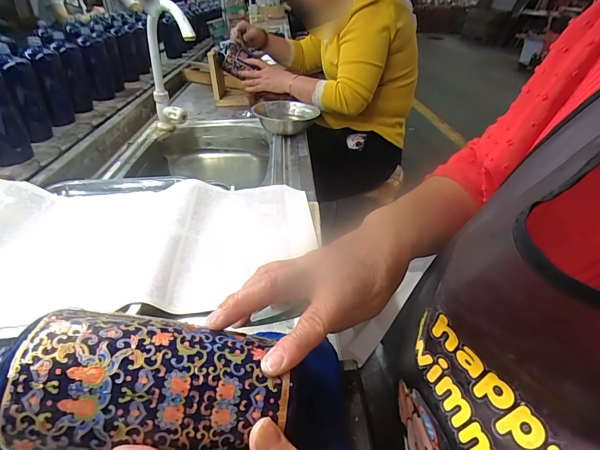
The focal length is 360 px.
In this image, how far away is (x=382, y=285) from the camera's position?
0.861 ft

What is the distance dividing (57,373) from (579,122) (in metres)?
0.320

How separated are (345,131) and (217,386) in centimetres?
93.5

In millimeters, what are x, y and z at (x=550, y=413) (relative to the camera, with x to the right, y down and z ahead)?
(118, 88, 169)

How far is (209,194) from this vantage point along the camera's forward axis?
611mm

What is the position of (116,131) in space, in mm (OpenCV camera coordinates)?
(-467, -237, 910)

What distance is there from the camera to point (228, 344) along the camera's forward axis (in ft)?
0.742

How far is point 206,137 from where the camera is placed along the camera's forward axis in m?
0.985

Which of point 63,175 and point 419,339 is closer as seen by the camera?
point 419,339

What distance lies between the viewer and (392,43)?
3.086 ft

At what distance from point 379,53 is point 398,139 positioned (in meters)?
0.281

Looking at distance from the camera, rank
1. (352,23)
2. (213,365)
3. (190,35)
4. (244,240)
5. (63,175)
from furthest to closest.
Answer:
(352,23)
(190,35)
(63,175)
(244,240)
(213,365)

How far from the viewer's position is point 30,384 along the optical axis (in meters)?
0.185

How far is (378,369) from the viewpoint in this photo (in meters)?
0.377

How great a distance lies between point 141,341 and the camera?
0.210 metres

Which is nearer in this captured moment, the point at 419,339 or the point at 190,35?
the point at 419,339

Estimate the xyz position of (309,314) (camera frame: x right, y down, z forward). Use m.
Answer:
(0.006, 0.059, 0.238)

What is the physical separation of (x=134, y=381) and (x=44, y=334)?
5.7 centimetres

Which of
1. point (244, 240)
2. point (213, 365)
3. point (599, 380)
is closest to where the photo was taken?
point (599, 380)

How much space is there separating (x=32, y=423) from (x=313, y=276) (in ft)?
0.570

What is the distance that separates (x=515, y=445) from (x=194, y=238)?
0.424 m

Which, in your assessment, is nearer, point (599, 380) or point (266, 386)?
point (599, 380)

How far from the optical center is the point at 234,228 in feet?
1.739
